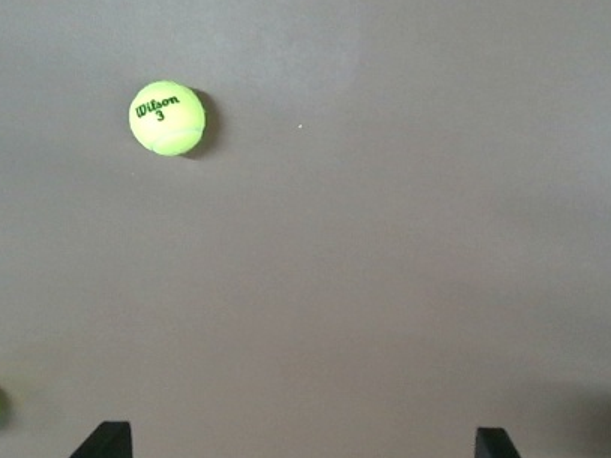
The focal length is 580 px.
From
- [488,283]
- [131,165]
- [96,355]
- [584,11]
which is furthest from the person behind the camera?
[96,355]

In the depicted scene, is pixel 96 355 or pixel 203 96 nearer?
pixel 203 96

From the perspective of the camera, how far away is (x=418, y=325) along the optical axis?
58.2 centimetres

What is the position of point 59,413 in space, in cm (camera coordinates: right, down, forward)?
(-28.5, 21.5, 68.7)

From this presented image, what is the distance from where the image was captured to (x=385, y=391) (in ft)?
1.97

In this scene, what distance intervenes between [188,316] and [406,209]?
259 mm

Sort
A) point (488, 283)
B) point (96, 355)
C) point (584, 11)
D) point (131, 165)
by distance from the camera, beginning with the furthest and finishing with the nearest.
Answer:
point (96, 355)
point (131, 165)
point (488, 283)
point (584, 11)

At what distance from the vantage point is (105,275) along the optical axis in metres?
0.64

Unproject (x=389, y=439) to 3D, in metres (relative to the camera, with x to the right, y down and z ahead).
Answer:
(0.090, 0.224, 0.610)

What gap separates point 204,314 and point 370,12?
34.7 centimetres

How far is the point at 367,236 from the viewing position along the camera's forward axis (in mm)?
576

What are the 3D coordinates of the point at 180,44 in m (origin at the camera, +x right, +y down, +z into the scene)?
(-0.121, -0.180, 0.579)

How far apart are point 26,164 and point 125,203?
4.61 inches

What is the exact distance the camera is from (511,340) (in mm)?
565

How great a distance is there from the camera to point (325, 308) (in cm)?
59.8

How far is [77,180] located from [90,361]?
20.3cm

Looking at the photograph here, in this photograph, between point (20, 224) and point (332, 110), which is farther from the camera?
point (20, 224)

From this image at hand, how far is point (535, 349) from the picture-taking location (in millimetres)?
562

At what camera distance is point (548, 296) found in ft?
1.80

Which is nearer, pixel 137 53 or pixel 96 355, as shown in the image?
pixel 137 53

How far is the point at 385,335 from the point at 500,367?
12.0 centimetres

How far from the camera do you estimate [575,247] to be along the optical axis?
0.54 metres

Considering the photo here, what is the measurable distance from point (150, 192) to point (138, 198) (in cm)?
1.5
